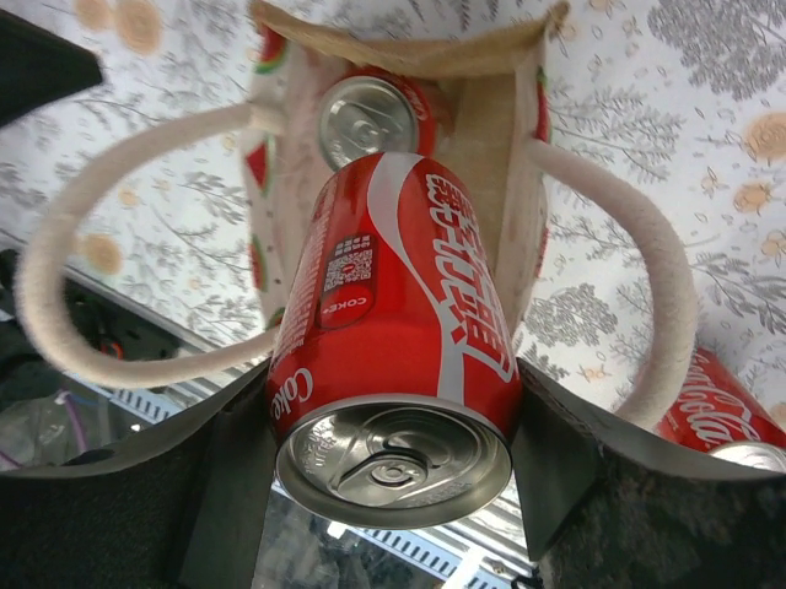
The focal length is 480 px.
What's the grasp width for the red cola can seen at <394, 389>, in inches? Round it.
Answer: 2 inches.
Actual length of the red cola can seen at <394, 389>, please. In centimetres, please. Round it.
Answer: 12 centimetres.
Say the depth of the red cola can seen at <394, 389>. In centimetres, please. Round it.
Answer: 9 centimetres.
